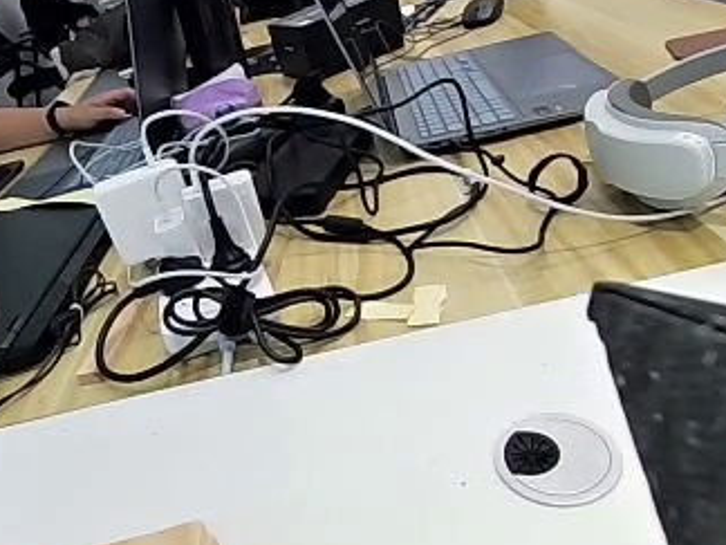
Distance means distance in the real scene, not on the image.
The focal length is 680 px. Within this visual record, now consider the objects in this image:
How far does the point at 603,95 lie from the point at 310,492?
40.3 cm

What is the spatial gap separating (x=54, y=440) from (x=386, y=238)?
30.5 centimetres

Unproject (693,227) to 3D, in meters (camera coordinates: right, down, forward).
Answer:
(0.229, -0.032, 0.505)

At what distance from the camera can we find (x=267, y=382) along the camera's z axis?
442 mm

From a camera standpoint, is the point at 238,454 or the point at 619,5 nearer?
the point at 238,454

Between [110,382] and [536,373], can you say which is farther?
[110,382]

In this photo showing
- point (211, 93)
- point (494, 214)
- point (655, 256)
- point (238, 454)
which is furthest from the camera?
point (211, 93)

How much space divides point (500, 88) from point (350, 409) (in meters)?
0.536

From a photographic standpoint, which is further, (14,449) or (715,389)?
(14,449)

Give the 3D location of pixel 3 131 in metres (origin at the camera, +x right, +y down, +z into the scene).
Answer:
(-0.650, -0.256, 1.167)

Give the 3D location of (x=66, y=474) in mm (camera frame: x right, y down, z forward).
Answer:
(-183, 125, 405)

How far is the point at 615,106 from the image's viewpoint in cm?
53.3

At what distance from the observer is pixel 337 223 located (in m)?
0.610

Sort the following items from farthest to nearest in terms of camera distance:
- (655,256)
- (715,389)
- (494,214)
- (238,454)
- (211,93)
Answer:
(211,93) > (494,214) > (655,256) > (238,454) > (715,389)

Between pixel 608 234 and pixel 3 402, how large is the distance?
1.548 feet

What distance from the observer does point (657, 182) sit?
49.7 cm

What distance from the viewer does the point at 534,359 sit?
0.411m

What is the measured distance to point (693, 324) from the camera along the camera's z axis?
0.258ft

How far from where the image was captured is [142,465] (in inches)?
15.77

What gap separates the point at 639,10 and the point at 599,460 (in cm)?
85.9

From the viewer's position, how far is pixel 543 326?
435 millimetres

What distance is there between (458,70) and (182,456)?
0.684 metres

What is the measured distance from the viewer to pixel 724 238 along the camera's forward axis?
1.586 ft
